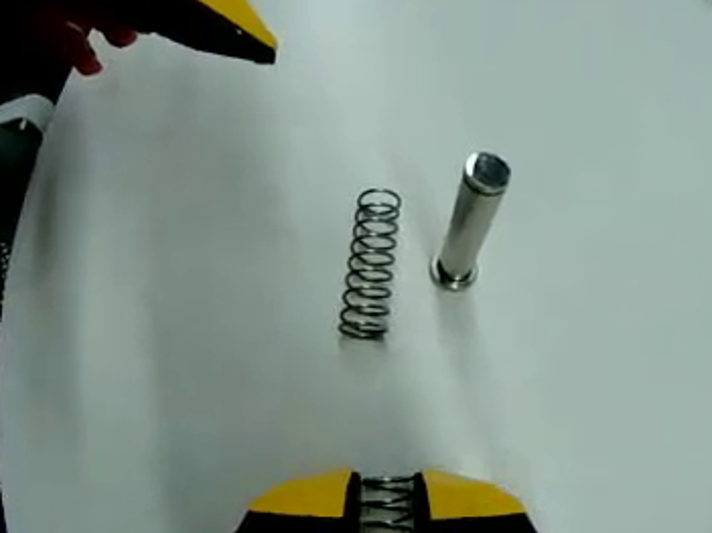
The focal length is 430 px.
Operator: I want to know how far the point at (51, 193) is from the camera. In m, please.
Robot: 0.178
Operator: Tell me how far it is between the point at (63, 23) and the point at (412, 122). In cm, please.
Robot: 18.1
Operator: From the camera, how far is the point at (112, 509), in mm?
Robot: 116
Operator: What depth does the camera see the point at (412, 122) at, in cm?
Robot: 18.0
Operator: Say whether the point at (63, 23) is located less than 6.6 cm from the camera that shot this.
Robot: No
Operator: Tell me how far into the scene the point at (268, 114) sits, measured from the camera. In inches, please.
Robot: 7.4
